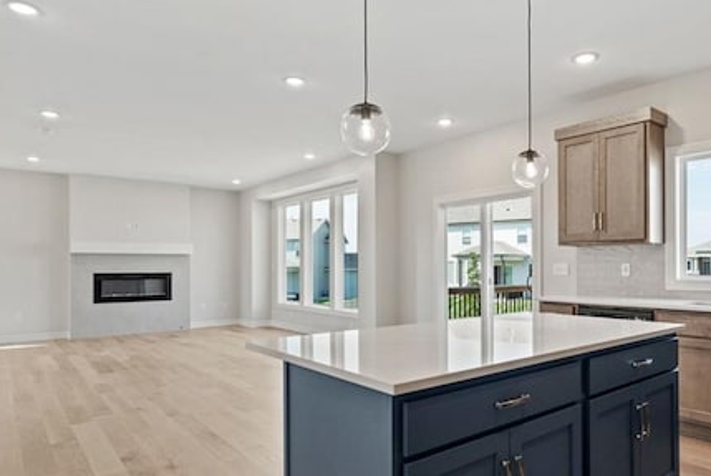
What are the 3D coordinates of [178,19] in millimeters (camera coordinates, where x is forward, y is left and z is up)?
(3351, 1058, 1326)

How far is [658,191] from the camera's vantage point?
3.84m

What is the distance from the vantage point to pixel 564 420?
1751 mm

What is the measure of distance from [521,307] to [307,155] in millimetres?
3521

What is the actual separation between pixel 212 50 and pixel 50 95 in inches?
78.0

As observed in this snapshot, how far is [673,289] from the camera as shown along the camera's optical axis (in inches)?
150

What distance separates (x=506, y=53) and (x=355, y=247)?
15.5 feet

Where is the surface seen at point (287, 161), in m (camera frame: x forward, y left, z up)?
(7.68, 0.95, 1.09)

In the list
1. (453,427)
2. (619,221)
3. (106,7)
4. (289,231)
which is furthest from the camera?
(289,231)

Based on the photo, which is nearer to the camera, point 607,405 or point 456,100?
point 607,405

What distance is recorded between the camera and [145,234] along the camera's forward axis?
31.2 ft

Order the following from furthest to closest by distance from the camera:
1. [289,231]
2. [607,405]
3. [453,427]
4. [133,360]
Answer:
1. [289,231]
2. [133,360]
3. [607,405]
4. [453,427]

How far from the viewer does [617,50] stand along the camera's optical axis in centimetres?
347

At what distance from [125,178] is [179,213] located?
1057 millimetres

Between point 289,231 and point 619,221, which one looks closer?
point 619,221

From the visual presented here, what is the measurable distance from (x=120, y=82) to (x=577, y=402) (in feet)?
13.9

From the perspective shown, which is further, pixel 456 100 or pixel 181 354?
pixel 181 354

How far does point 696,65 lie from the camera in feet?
11.8

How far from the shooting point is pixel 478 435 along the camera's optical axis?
4.93ft

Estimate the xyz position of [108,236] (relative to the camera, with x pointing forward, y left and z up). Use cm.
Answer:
(915, 406, 1)

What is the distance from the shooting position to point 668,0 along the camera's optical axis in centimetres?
280

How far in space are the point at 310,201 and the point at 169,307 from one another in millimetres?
3229

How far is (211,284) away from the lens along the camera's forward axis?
10.4 m
